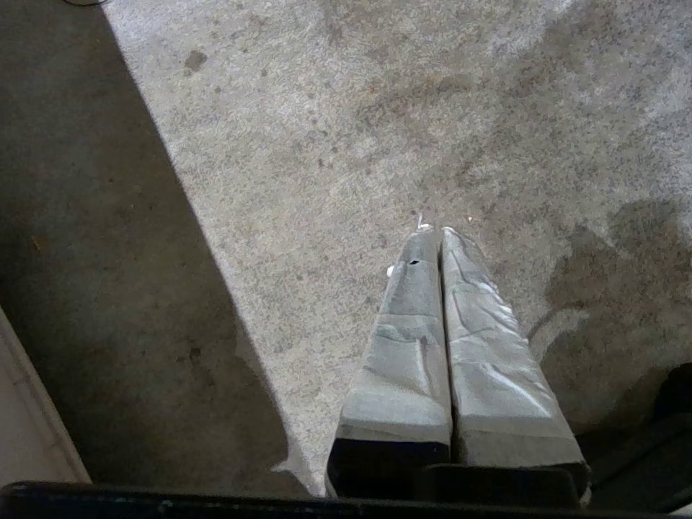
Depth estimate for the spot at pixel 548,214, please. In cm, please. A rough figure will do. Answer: 49 cm
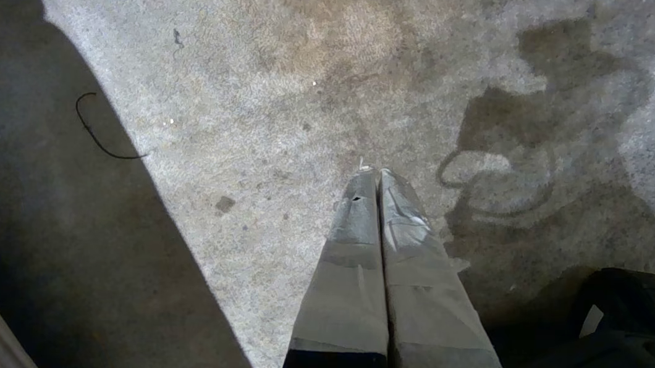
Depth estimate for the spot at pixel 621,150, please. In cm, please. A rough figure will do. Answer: 44 cm
